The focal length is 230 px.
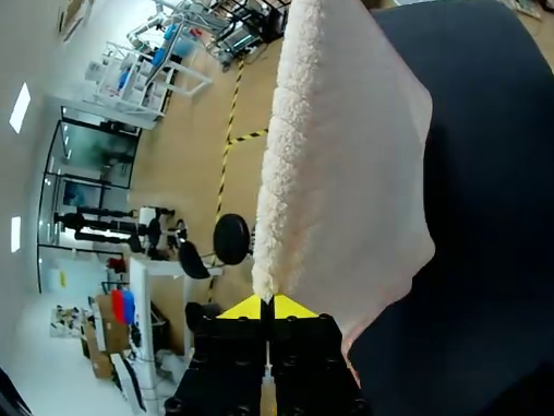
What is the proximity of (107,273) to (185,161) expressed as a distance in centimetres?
259.5

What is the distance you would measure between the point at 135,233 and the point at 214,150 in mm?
1224

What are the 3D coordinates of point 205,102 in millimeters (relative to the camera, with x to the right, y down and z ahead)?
(-819, -1234, 2397)

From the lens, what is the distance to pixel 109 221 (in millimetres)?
2009

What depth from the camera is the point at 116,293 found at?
4.154ft

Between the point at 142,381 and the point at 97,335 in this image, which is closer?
the point at 142,381

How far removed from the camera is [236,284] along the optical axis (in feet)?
5.365

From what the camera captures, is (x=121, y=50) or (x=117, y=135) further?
(x=117, y=135)

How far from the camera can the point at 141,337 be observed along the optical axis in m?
1.177

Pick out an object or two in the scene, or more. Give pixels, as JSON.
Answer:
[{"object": "towel", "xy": [342, 153]}]

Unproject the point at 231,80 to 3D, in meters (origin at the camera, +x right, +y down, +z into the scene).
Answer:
(-0.460, -1.341, 2.129)

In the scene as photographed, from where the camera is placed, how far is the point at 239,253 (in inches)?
47.23

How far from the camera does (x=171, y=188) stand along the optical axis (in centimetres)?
257.9

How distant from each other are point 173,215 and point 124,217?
58.9 cm

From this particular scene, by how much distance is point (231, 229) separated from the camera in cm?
124.9

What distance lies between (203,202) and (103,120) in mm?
2650

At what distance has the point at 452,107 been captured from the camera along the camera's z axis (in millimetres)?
297
